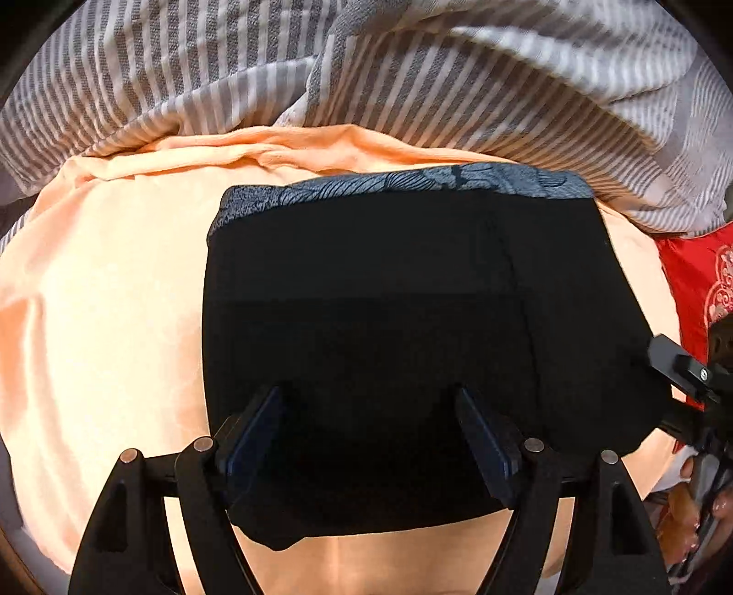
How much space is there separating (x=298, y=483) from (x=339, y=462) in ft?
0.07

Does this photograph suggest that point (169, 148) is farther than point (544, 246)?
Yes

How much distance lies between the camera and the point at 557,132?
0.17m

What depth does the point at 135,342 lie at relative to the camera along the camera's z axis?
0.14m

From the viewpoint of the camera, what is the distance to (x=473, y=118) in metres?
0.18

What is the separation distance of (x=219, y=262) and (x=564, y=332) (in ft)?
0.54

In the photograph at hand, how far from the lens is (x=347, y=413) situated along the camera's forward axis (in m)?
0.10

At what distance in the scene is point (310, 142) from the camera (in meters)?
0.19

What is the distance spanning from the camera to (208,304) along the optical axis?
11.4 centimetres

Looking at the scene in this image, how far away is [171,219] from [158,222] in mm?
12

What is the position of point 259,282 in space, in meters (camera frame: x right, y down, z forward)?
(-0.045, -0.011, 0.112)

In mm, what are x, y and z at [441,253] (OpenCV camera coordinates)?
(33, -24, 119)

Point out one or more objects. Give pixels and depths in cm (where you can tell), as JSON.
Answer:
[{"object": "red cloth", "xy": [697, 284]}, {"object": "peach sheet", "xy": [106, 298]}, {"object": "black pants", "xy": [390, 321], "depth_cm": 11.2}, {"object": "blue-grey patterned waistband", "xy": [412, 183], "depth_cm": 12.7}]

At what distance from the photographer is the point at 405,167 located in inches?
8.65

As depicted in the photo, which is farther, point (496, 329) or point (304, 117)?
point (304, 117)

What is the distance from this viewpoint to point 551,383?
105mm

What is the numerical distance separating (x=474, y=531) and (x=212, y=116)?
35.8 cm

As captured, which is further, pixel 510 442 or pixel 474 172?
pixel 474 172
